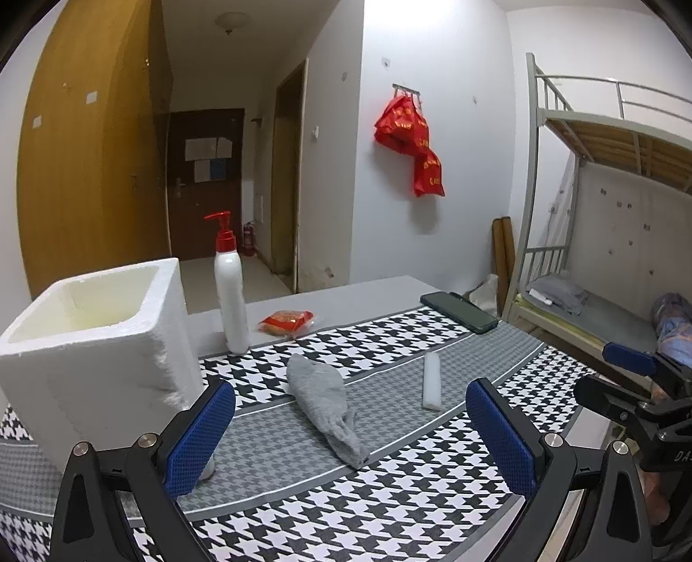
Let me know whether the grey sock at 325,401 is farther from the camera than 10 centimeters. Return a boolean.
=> true
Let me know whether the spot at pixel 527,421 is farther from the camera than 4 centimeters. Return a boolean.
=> true
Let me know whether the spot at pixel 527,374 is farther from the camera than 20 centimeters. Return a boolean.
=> true
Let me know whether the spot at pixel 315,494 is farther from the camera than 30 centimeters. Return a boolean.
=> false
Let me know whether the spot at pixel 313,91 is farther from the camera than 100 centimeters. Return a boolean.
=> true
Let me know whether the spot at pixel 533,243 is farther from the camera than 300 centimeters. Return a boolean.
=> false
